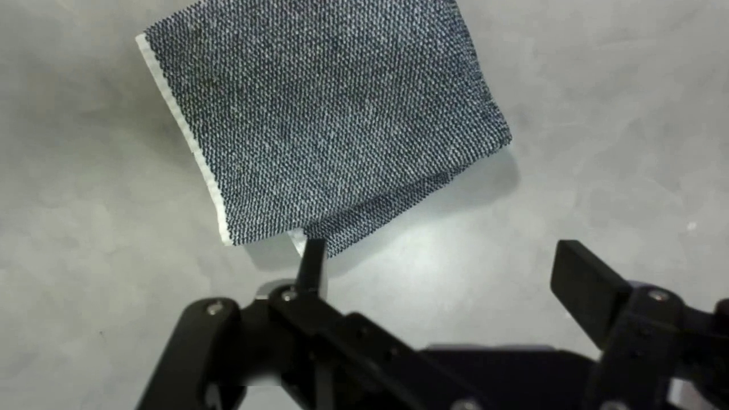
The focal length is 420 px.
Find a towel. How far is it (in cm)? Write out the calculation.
Position in the image: (341, 114)
Edge pixels: (196, 159), (471, 39)
Size in pixels = √((471 - 196)² + (159 - 39)²) = 300 px
Actual size ≈ 21.3 cm
Depth = focal length × actual size / size in pixels = 420 × 21.3 / 300 = 29.8 cm
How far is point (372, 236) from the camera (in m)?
0.351
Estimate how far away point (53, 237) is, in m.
0.338
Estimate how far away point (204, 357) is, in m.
0.090
